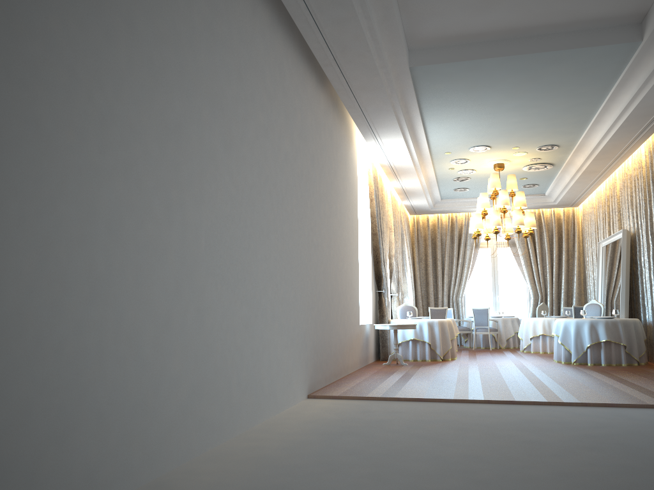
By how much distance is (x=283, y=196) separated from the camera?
616 centimetres

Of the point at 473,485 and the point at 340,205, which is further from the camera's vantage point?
the point at 340,205

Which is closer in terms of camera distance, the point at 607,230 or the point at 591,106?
the point at 591,106

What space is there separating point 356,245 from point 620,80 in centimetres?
483

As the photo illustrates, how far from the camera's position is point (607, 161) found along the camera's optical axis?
38.5 ft

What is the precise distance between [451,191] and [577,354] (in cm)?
644

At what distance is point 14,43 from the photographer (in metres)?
2.50

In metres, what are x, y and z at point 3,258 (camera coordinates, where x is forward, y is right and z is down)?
(2.40, -1.37, 0.06)

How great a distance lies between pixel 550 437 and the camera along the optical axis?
4548 mm

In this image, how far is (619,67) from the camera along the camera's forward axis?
7.85 m

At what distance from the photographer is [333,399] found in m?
6.65

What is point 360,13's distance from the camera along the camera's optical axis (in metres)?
5.97

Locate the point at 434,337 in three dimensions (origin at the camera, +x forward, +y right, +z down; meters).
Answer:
(11.57, 2.20, 1.89)

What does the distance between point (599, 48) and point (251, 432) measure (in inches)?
249

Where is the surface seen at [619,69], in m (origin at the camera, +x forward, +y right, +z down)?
(7.91, 4.08, -2.45)

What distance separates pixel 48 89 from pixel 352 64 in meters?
4.92

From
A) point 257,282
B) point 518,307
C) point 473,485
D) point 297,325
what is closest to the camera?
point 473,485

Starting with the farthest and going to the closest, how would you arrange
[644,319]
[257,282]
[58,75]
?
[644,319] > [257,282] > [58,75]

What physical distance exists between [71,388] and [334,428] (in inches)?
107

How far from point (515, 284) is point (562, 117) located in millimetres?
14687

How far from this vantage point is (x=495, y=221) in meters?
11.9

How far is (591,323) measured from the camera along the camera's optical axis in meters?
10.4

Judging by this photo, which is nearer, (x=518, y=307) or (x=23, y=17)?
(x=23, y=17)
